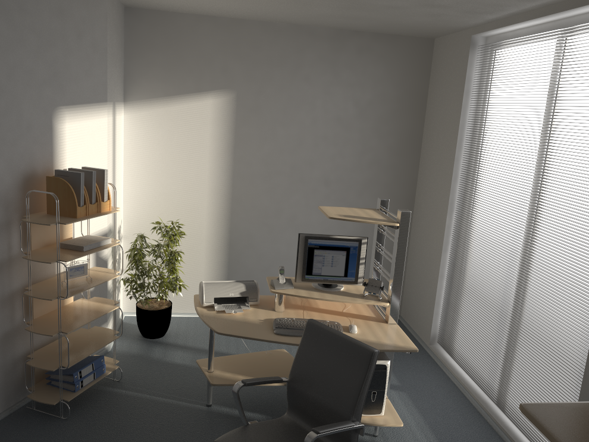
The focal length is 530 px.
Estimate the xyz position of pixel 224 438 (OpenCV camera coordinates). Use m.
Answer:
(-0.35, 1.10, 2.67)

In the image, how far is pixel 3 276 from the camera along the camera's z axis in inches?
137

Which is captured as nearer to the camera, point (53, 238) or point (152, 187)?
point (53, 238)

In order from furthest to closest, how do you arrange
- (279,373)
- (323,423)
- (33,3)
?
(279,373) → (33,3) → (323,423)

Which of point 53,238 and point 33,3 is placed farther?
point 53,238

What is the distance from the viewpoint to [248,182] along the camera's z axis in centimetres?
533

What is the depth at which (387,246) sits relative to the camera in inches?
224

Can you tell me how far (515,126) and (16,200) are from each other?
12.1 ft

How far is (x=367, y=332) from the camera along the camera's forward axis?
143 inches

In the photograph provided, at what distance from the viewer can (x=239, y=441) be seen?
2654mm

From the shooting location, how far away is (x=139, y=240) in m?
4.57

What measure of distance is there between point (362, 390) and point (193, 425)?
1584 millimetres

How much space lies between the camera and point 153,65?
495cm

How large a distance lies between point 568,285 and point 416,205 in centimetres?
240

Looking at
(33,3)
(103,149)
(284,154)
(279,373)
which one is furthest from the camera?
(284,154)

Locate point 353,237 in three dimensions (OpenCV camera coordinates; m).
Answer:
(0.44, 0.12, 3.90)

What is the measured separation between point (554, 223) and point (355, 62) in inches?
103

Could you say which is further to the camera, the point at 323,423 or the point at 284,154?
the point at 284,154

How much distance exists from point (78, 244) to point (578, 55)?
3.60 meters

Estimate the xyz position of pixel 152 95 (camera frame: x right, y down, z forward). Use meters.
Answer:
(-1.35, -1.19, 5.01)

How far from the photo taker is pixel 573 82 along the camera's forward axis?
11.5ft

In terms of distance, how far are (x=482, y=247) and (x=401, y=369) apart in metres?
1.31

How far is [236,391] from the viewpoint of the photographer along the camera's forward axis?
2726mm
